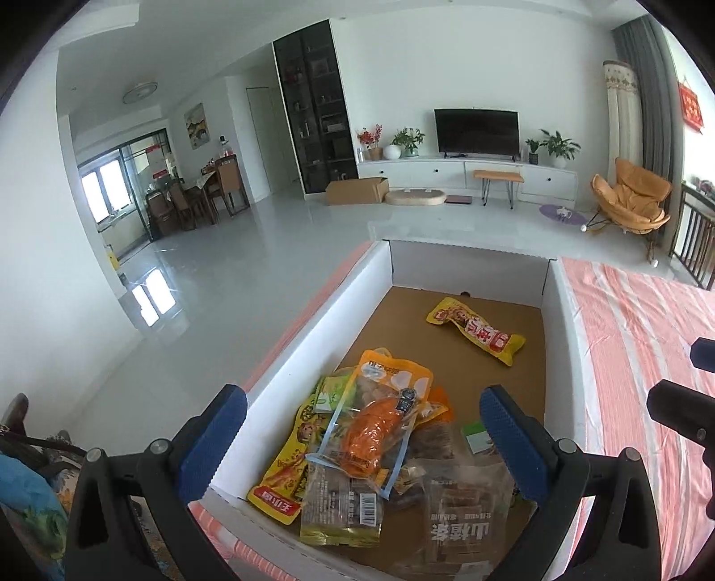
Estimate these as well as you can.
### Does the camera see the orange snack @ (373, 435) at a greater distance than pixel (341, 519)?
yes

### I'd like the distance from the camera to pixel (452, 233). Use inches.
76.5 inches

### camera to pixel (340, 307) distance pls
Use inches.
14.6 inches

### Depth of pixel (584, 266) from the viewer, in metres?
0.496 metres

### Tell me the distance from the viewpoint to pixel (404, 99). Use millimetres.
2292 millimetres

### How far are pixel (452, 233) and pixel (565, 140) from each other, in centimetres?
172.7 centimetres

